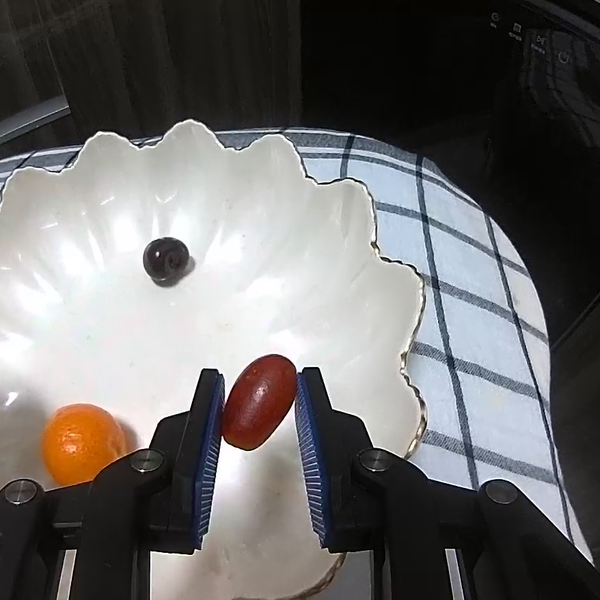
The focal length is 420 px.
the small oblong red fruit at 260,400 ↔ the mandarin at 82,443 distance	4 in.
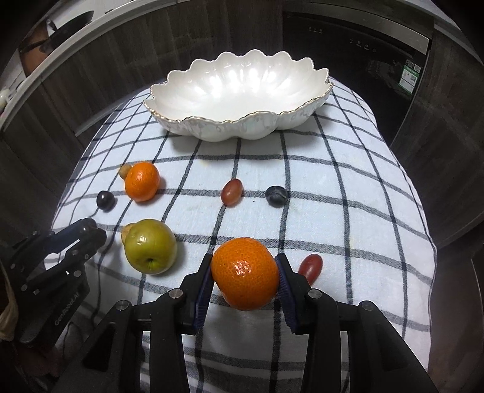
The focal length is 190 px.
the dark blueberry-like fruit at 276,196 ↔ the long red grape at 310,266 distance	3 in.
